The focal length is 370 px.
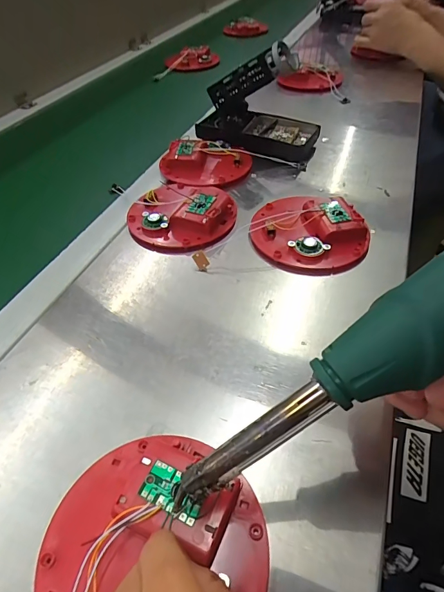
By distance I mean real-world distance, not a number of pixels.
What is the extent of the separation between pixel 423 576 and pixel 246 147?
0.51 meters

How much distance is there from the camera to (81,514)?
0.711 feet

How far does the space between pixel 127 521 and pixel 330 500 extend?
0.17m

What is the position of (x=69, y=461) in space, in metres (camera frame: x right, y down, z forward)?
(-0.100, 0.108, 0.244)

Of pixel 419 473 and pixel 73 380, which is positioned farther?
pixel 419 473

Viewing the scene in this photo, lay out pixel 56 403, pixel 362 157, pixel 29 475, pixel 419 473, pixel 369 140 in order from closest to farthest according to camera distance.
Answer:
pixel 29 475
pixel 56 403
pixel 419 473
pixel 362 157
pixel 369 140

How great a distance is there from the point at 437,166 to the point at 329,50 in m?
0.56

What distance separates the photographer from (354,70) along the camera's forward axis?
0.87 m

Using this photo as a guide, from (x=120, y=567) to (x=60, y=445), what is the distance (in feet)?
0.28

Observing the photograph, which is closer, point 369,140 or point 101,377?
point 101,377

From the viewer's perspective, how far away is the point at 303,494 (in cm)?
29.8

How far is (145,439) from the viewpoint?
0.800 ft

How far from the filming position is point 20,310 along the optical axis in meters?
0.34

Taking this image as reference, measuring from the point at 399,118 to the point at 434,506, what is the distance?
79.0 cm

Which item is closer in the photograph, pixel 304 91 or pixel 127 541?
pixel 127 541

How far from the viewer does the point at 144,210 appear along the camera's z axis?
422mm

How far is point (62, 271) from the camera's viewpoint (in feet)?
1.23

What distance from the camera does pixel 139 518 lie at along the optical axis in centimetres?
19.9

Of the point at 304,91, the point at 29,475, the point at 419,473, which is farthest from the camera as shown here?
the point at 304,91

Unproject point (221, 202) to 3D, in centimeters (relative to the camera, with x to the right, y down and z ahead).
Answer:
(-0.1, -10.3, 41.2)

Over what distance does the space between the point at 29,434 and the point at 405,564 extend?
32.6 centimetres

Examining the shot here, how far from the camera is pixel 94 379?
0.29 m

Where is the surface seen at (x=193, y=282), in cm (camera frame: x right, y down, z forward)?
(-2.7, -1.2, 35.1)
